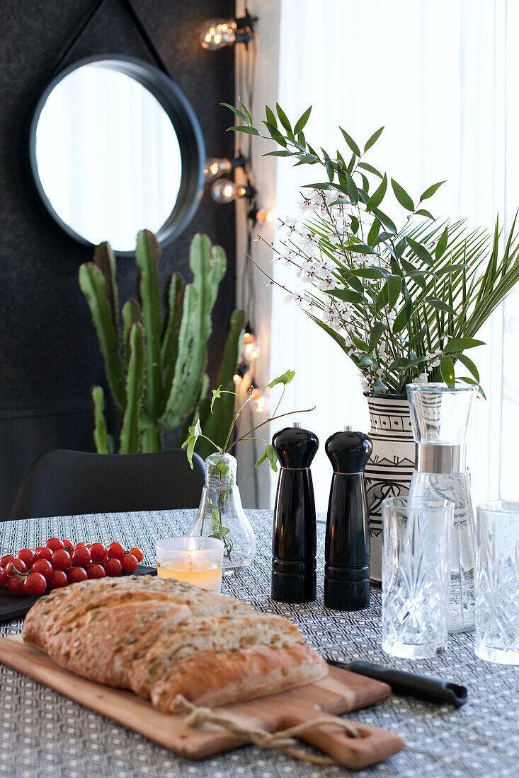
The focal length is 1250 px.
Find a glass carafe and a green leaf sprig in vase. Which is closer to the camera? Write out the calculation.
Glass carafe: pixel (447, 482), depth ≈ 137.7 cm
Green leaf sprig in vase: pixel (224, 485), depth ≈ 153.4 cm
Comparison: 137.7 < 153.4
Answer: glass carafe
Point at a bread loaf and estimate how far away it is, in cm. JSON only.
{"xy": [170, 641], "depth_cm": 114.5}
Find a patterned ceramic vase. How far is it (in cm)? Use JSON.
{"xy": [387, 465], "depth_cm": 151.2}
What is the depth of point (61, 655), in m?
1.204
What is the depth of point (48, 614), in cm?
125.6
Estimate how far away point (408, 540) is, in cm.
127.0
